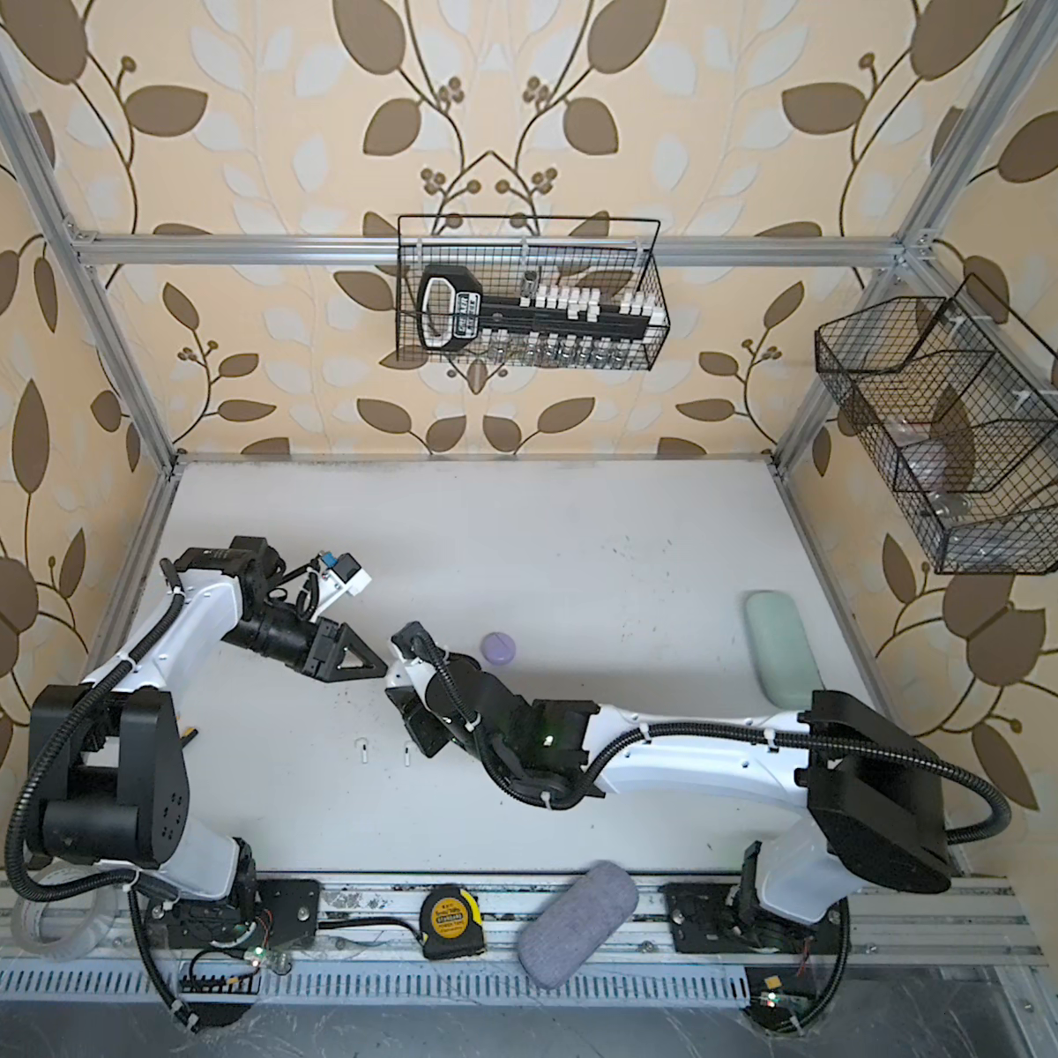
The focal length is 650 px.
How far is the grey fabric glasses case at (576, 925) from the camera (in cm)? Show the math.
Endpoints: (525, 977), (628, 873)
Real span ≈ 16.3 cm
Span in pixels = √((628 - 525)² + (977 - 873)²) = 146 px
Distance from the camera = focal length × real span / span in pixels = 650 × 16.3 / 146 = 72.6 cm
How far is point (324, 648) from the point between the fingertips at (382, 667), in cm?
9.7
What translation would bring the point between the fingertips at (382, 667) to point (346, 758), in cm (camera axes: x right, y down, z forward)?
-5.7, 14.5, 9.9
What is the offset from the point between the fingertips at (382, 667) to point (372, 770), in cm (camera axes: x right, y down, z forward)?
-2.1, 15.9, 9.6
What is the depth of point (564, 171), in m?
0.866
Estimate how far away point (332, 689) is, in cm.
94.4
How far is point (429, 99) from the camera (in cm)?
80.5
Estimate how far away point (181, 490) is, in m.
1.197
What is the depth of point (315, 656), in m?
0.704
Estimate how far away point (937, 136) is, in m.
0.833
